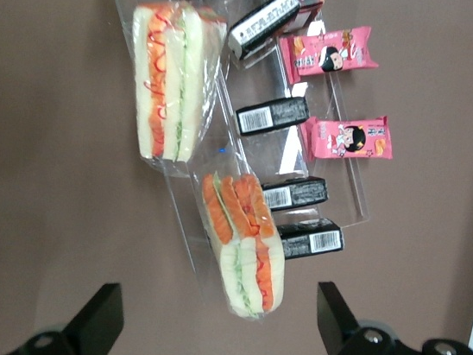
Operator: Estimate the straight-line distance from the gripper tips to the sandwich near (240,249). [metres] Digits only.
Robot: 0.079
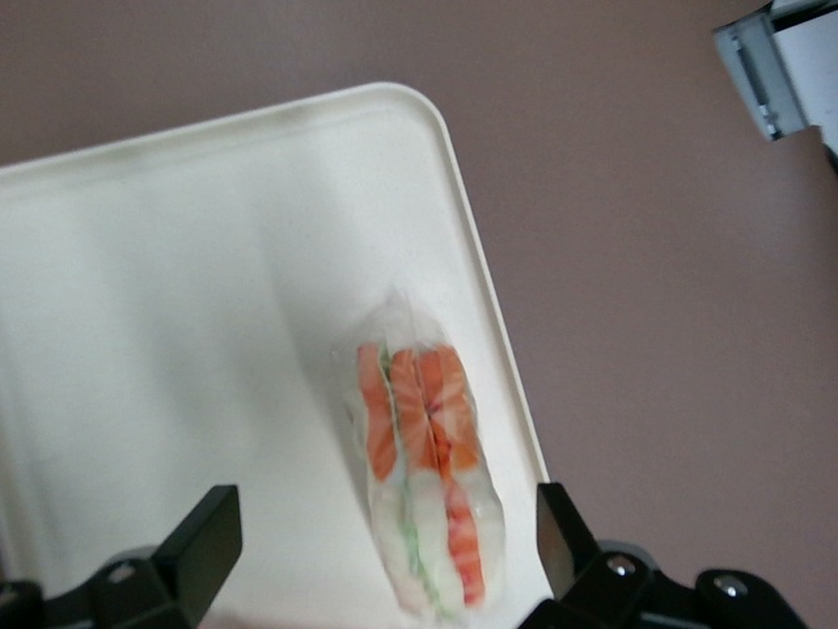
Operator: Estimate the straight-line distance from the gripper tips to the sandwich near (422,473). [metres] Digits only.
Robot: 0.056
